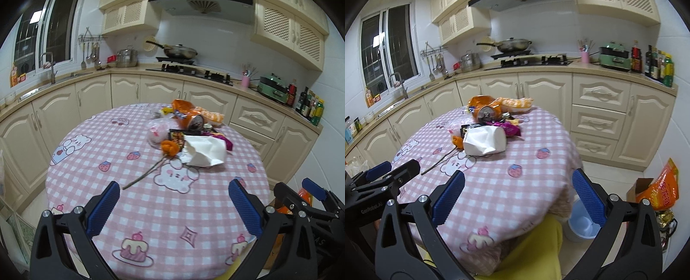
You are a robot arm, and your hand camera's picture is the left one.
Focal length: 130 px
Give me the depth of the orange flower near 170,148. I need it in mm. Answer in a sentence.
In camera coordinates, the orange flower near 170,148 has a depth of 270mm.
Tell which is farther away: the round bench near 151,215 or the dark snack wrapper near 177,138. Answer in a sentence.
Seen from the camera, of the round bench near 151,215 and the dark snack wrapper near 177,138 the further one is the dark snack wrapper.
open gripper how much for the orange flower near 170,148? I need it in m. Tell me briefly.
The orange flower near 170,148 measures 0.040m across.
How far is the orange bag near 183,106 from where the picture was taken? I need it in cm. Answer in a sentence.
Relative to the camera, the orange bag near 183,106 sits at a depth of 36.8cm.
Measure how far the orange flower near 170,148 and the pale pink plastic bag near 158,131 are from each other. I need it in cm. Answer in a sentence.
The segment joining the orange flower near 170,148 and the pale pink plastic bag near 158,131 has a length of 5.4cm.
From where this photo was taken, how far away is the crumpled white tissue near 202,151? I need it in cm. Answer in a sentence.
The crumpled white tissue near 202,151 appears at a camera distance of 26.2cm.
